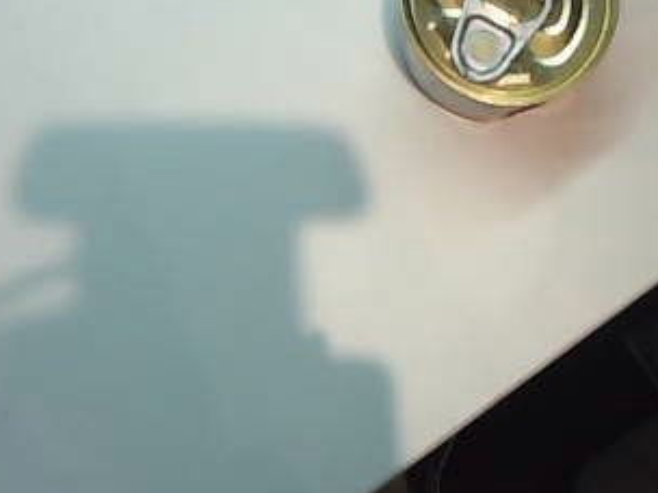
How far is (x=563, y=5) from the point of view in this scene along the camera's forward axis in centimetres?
23.5

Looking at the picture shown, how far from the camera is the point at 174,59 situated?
0.27 m

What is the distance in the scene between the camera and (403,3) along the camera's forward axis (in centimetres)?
23.4

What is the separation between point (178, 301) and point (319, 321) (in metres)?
0.04

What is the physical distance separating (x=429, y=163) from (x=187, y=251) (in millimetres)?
70

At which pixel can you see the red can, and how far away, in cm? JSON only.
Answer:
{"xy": [501, 5], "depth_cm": 23.6}

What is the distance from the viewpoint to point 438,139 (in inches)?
10.67

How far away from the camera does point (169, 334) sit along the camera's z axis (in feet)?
0.90

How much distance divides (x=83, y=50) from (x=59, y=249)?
0.05 metres

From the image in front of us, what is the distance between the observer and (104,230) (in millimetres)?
274

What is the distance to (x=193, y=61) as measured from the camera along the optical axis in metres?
0.27

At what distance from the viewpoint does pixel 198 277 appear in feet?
0.90

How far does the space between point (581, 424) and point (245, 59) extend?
0.73 metres

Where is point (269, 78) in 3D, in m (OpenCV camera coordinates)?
(-0.016, -0.046, 0.272)

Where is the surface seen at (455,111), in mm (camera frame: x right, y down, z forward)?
(34, -37, 266)
